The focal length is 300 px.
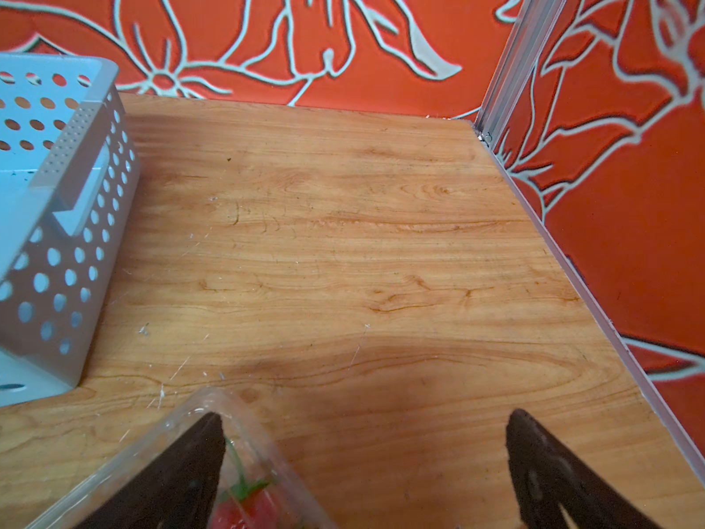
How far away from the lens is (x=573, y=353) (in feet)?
0.716

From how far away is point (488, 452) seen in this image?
169 millimetres

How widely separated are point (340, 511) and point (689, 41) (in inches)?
15.08

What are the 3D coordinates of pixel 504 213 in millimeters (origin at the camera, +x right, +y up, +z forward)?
(165, 52, 313)

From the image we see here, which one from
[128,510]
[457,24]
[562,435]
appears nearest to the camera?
[128,510]

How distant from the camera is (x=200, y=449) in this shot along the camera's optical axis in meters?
0.086

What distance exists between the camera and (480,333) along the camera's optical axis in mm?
216

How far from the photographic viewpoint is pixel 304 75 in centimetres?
41.9

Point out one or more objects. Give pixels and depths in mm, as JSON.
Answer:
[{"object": "basket", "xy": [66, 255], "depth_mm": 164}, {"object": "red strawberry", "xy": [244, 508], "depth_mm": 144}]

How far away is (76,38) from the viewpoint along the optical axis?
369mm

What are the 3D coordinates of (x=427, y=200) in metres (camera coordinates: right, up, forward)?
(0.078, 0.062, 0.304)

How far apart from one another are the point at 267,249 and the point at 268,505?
0.153 meters

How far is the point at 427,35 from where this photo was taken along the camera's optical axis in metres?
0.400

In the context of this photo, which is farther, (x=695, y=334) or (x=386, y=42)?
(x=386, y=42)

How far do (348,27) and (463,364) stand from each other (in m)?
0.409

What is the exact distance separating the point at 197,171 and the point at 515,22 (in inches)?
17.76

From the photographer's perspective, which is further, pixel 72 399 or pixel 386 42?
pixel 386 42

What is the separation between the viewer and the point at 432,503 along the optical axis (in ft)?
0.497
